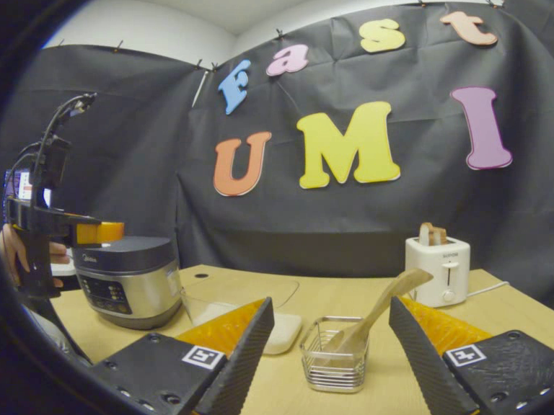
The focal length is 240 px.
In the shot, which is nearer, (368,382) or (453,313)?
(368,382)

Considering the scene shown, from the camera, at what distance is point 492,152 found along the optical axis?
0.436m

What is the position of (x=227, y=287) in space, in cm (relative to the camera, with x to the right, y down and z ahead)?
(-17.3, 29.4, 73.2)

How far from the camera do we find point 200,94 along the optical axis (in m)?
1.398

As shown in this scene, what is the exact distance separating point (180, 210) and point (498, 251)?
1450 millimetres

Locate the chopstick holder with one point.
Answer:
(335, 363)

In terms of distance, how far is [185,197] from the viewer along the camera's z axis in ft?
4.115

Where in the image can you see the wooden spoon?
[376,313]

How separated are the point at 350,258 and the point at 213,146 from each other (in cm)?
94.2

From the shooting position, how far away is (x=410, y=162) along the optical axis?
1.976 feet

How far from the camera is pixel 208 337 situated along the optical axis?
9.0cm

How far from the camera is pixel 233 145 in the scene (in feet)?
3.604

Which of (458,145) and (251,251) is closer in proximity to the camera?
(458,145)

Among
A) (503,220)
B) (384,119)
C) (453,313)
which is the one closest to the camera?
(453,313)

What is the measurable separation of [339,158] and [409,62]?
50.4cm

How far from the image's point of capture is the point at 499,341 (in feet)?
0.145

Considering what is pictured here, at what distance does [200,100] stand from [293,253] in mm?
1262

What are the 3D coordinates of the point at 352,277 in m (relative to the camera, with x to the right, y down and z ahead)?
(0.246, 0.264, 0.732)

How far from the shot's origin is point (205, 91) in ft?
4.478
